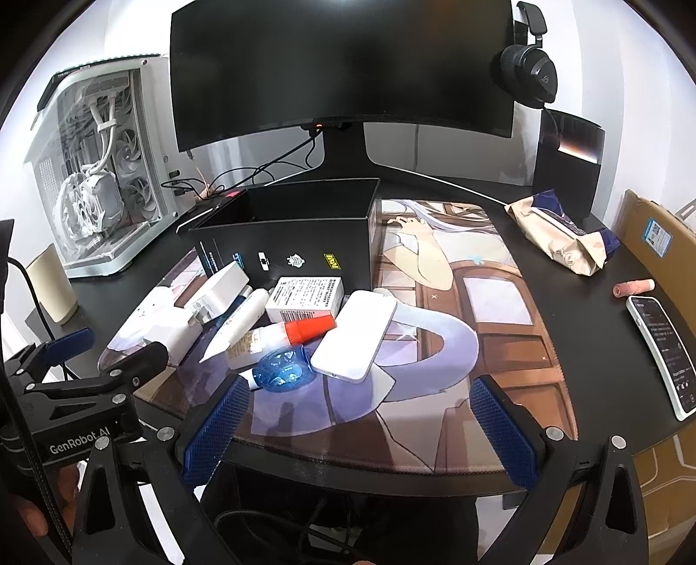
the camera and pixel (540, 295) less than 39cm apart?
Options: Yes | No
Yes
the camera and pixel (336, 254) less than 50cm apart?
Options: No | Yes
Yes
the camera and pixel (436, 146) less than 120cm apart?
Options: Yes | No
Yes
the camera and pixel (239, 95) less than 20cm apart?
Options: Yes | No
No
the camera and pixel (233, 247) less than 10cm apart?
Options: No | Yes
No
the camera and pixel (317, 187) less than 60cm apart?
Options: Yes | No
Yes
